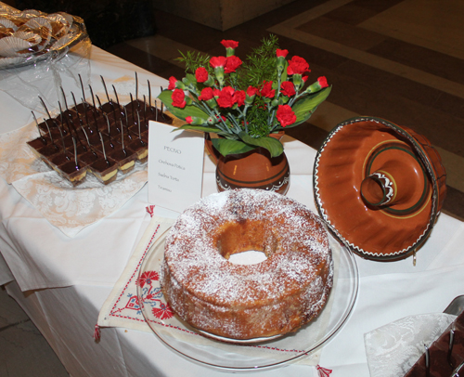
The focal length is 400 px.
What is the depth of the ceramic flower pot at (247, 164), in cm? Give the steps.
Opposite edges: (210, 154), (287, 158)
True span ≈ 18.9 cm
Span in pixels = √((287 − 210)² + (158 − 154)²) = 77 px
Depth = focal length × true span / span in pixels = 400 × 18.9 / 77 = 98.2 cm
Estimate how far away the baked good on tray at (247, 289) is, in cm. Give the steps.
Opposite edges: (161, 266), (332, 266)
True span ≈ 33.2 cm
Span in pixels = 332 − 161 = 171 px
Depth = focal length × true span / span in pixels = 400 × 33.2 / 171 = 77.7 cm
